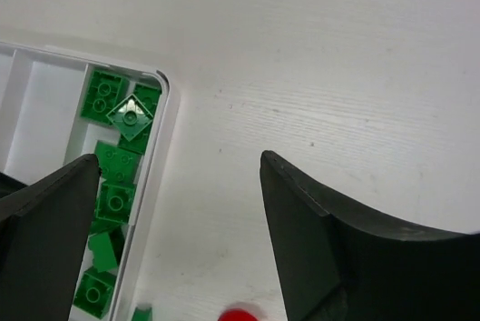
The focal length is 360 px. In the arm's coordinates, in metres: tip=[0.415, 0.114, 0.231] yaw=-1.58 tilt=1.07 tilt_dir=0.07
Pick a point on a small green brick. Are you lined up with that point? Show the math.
Small green brick: at (105, 245)
Spot straight below the gripper: (216, 173)
Offset right in the picture: about -0.095 m
Offset up in the picture: about -0.063 m
Picture right, in the arm's axes = (cos(yaw), sin(yaw)) = (cos(-1.58), sin(-1.58)) = (-0.009, -1.000)
Picture up, in the arm's axes = (-sin(yaw), cos(yaw)) = (1.000, -0.009)
Move = offset right * picture right + offset up * picture up = -0.095 * (-0.009, -1.000) + (-0.063) * (1.000, -0.009) = (-0.062, 0.096) m
Goal = tip + move = (0.415, 0.114) + (-0.062, 0.096) = (0.353, 0.210) m
Distance to move = sqrt((-0.062)^2 + 0.096^2) = 0.114 m
Lined up (within 0.02 m)? 0.114 >= 0.02, so no
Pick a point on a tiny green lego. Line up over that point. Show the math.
Tiny green lego: at (93, 295)
Spot straight below the gripper: (216, 173)
Offset right in the picture: about -0.113 m
Offset up in the picture: about -0.109 m
Picture right, in the arm's axes = (cos(yaw), sin(yaw)) = (cos(-1.58), sin(-1.58)) = (-0.009, -1.000)
Picture up, in the arm's axes = (-sin(yaw), cos(yaw)) = (1.000, -0.009)
Move = offset right * picture right + offset up * picture up = -0.113 * (-0.009, -1.000) + (-0.109) * (1.000, -0.009) = (-0.108, 0.114) m
Goal = tip + move = (0.415, 0.114) + (-0.108, 0.114) = (0.307, 0.228) m
Distance to move = sqrt((-0.108)^2 + 0.114^2) = 0.157 m
Lined up before moving (within 0.02 m)? 0.157 >= 0.02, so no
